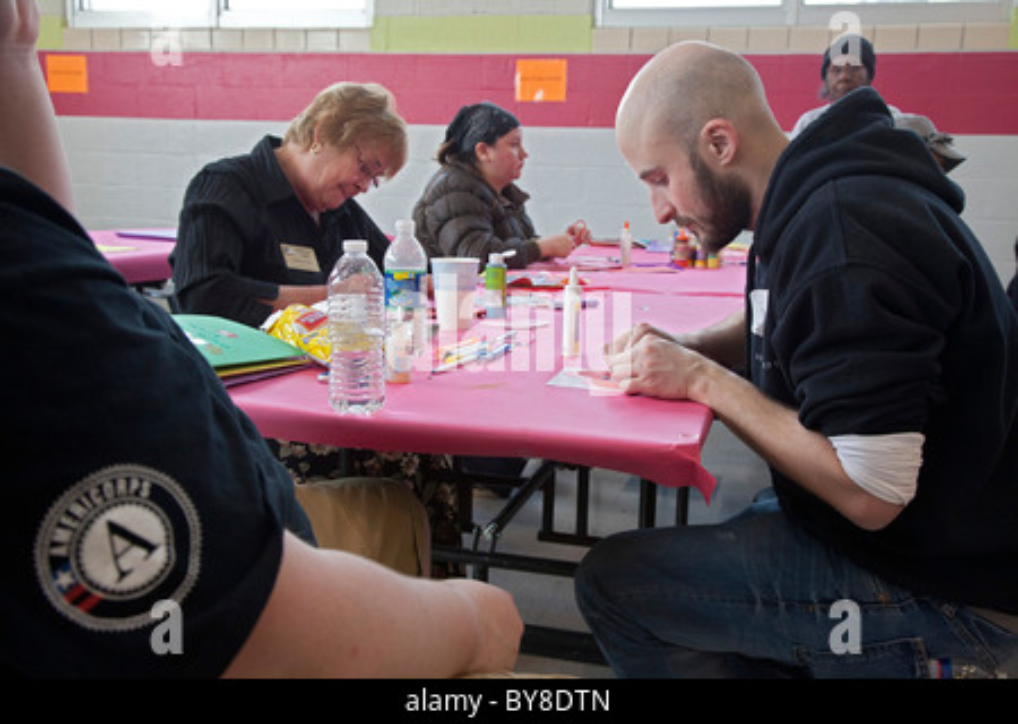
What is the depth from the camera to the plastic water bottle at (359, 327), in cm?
134.2
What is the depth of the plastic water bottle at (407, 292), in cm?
170.0
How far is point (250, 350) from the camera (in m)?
1.47
